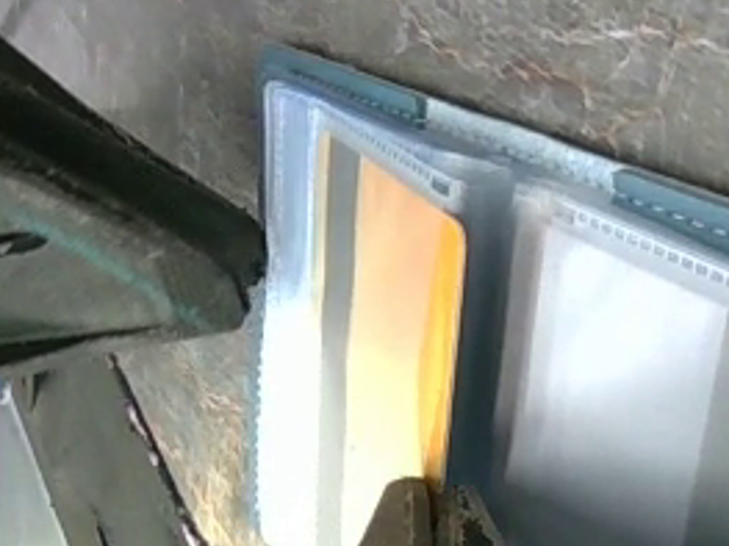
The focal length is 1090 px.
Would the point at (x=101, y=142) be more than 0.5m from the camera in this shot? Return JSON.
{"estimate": false}
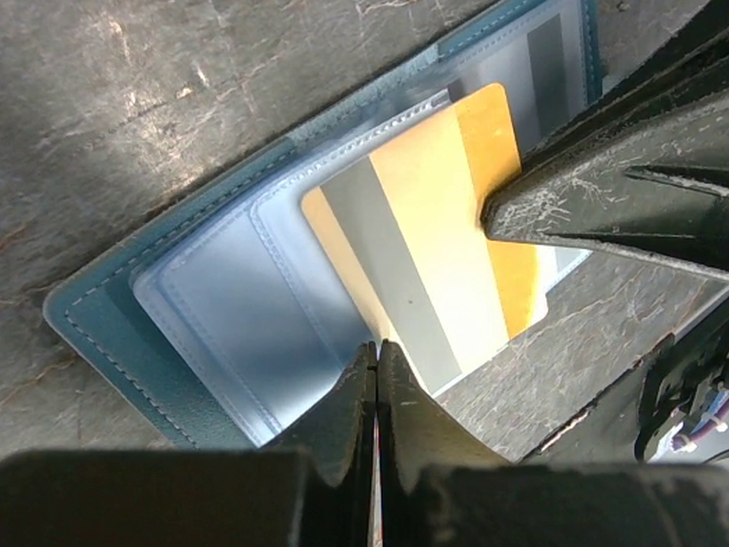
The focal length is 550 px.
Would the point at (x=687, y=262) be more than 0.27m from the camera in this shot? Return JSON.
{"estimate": false}
